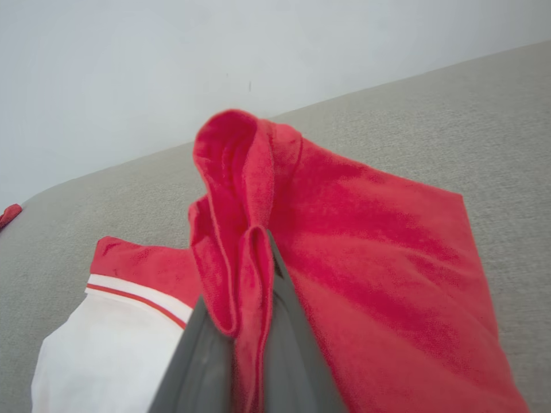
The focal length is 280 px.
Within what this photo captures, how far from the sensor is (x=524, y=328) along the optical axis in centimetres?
13.4

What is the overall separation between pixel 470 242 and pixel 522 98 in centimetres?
18.2

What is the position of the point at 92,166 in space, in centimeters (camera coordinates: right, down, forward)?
(-48.7, -10.7, 73.1)

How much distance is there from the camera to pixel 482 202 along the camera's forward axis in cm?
18.9

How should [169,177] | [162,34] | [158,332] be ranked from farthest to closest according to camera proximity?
1. [162,34]
2. [169,177]
3. [158,332]

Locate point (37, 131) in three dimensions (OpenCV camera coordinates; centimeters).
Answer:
(-59.7, -19.0, 67.8)

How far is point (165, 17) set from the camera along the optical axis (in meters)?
0.50

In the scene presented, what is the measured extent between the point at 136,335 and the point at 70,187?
41.4 cm

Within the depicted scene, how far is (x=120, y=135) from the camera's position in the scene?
0.66 metres

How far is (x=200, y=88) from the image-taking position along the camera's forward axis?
57.5cm

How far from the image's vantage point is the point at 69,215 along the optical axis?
15.28 inches

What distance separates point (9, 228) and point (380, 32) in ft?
2.36

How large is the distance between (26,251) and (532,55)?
25.77 inches

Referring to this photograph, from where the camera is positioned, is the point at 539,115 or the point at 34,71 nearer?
the point at 539,115

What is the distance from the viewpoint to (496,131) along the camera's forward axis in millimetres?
234

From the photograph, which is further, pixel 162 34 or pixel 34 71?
pixel 34 71

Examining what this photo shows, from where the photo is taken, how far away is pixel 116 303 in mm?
219
